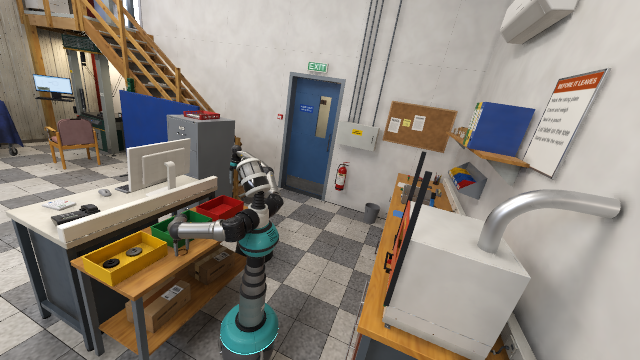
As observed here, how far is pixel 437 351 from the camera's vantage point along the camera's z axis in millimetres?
1029

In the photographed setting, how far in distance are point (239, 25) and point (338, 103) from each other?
222.3 centimetres

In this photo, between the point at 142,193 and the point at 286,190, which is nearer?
the point at 142,193

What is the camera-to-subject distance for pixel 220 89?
459.5 centimetres

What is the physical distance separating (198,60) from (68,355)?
464.9 cm

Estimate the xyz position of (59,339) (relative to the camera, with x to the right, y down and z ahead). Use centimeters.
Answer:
(-175.9, 107.7, 161.8)

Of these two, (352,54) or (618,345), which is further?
(352,54)

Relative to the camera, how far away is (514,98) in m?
1.94

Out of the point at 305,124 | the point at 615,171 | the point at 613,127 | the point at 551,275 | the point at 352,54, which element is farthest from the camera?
the point at 305,124

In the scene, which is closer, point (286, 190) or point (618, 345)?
point (618, 345)

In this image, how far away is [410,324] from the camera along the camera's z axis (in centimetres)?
107.0

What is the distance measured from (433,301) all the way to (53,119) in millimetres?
7400

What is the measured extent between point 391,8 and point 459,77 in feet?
4.33

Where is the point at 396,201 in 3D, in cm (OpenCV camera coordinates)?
(83.2, 23.4, 260.5)

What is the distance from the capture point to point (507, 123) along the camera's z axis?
5.208ft

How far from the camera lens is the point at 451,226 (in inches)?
45.09

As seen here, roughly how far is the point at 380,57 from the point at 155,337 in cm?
390.0

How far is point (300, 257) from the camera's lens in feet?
9.22

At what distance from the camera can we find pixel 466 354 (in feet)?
3.33

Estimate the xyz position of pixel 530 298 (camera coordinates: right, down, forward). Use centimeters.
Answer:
(97.8, 55.0, 111.3)

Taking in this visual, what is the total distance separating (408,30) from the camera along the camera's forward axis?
3.27 m

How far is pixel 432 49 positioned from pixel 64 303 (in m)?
4.48

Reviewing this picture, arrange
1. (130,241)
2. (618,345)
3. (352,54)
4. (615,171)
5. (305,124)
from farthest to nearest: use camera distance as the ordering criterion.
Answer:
(305,124)
(352,54)
(130,241)
(615,171)
(618,345)
